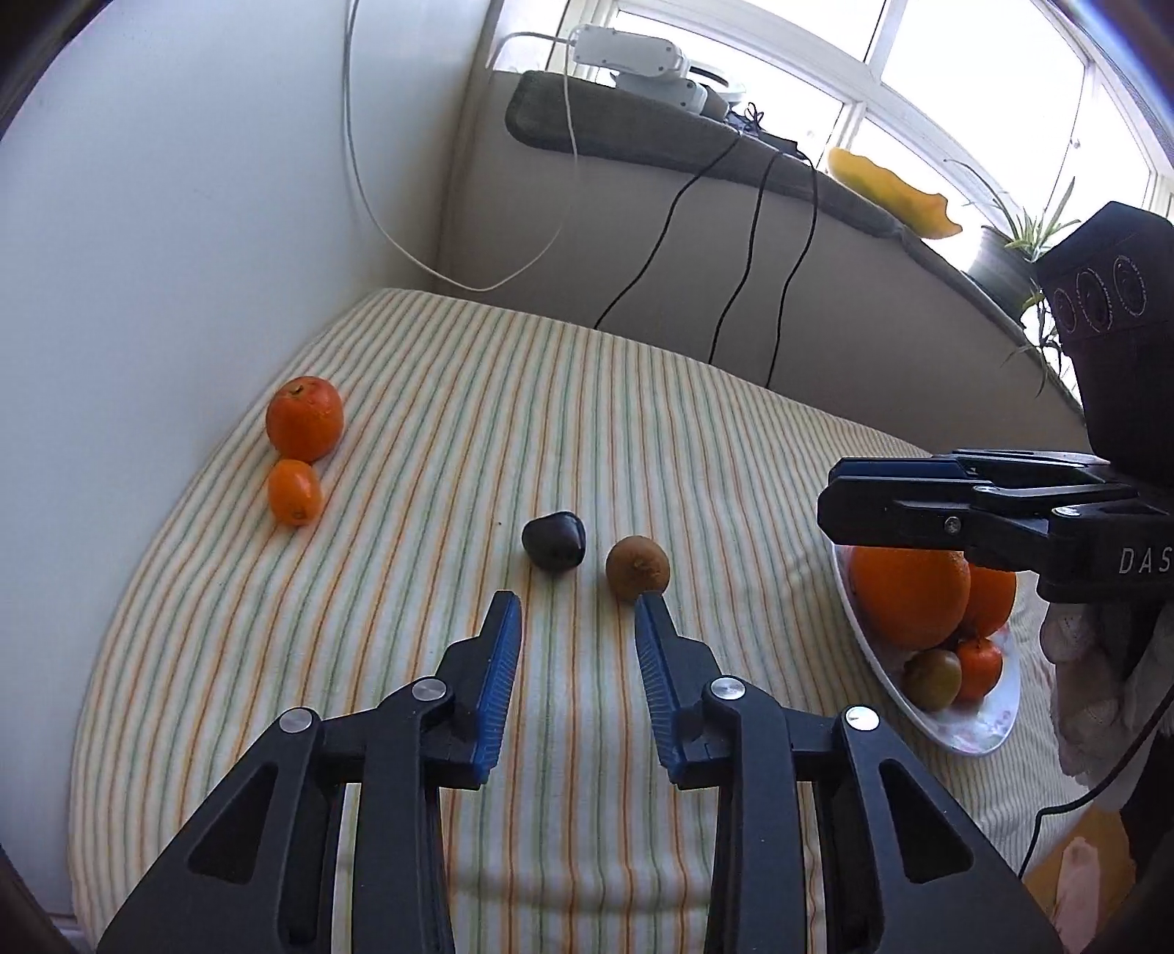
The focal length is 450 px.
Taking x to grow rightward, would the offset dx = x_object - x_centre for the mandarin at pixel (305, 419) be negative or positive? Negative
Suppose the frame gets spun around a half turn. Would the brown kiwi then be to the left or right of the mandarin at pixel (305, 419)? Left
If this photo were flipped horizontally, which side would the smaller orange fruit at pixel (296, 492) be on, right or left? Right
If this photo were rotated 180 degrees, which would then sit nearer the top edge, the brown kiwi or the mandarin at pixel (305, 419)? The brown kiwi
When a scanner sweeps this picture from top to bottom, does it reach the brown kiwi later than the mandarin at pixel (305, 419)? Yes
